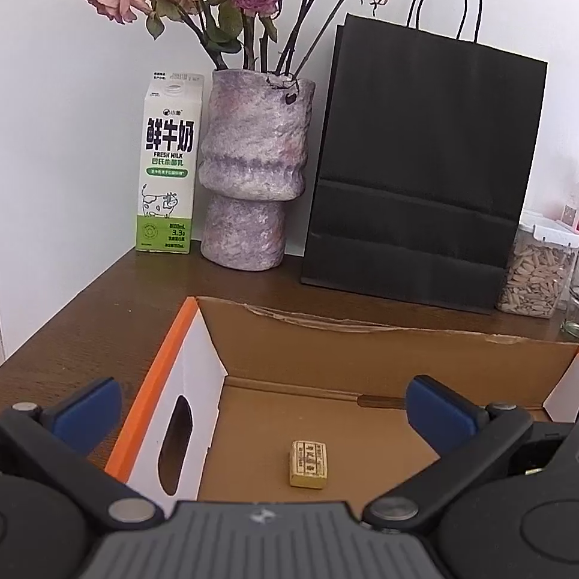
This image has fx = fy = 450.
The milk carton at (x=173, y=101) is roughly 70 mm across.
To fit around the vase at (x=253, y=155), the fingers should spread 125 mm.
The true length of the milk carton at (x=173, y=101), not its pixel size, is 232 mm.
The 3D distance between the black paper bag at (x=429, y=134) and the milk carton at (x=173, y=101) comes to 308 mm.
